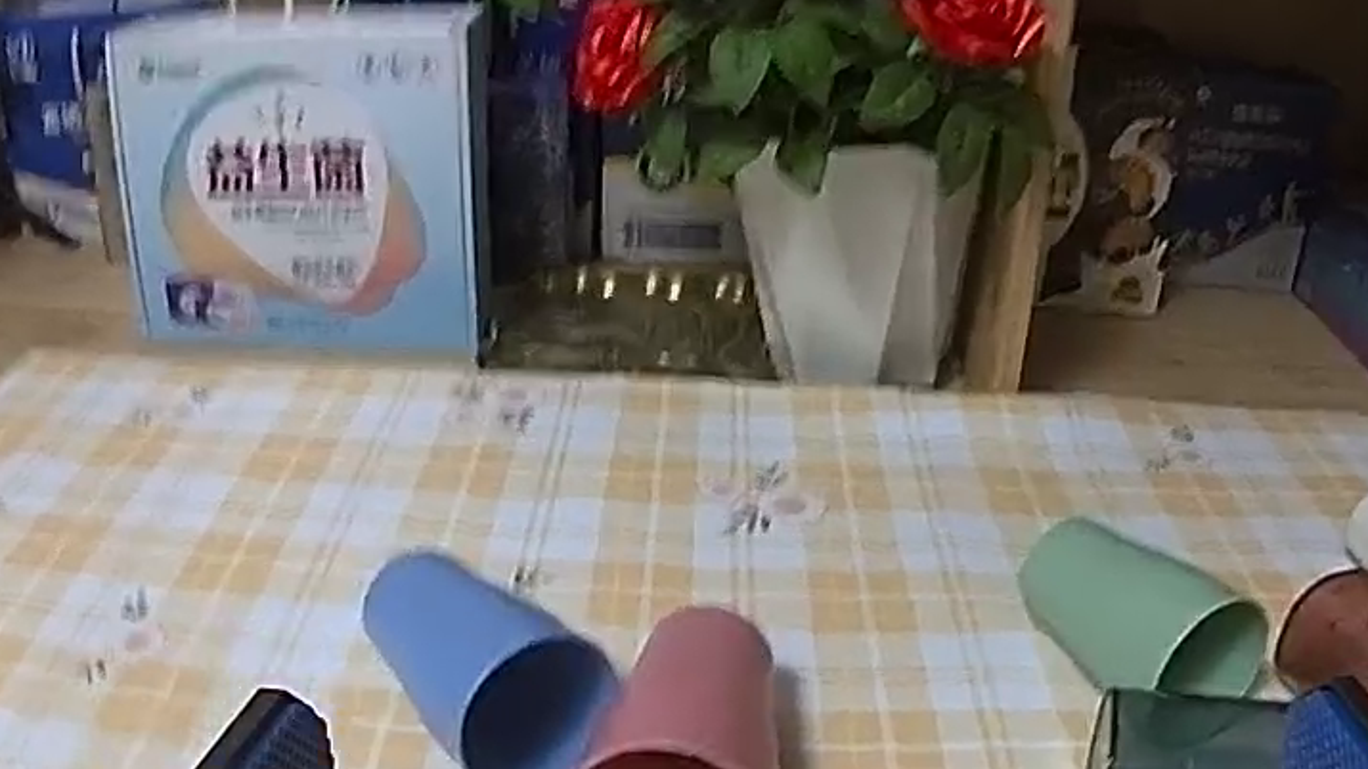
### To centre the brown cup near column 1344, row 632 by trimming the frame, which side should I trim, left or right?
left

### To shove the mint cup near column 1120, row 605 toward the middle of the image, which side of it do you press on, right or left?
right

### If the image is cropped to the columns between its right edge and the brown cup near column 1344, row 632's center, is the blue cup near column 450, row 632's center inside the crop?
no

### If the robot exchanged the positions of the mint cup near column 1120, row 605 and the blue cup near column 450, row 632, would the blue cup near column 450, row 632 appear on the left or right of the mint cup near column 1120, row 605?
right

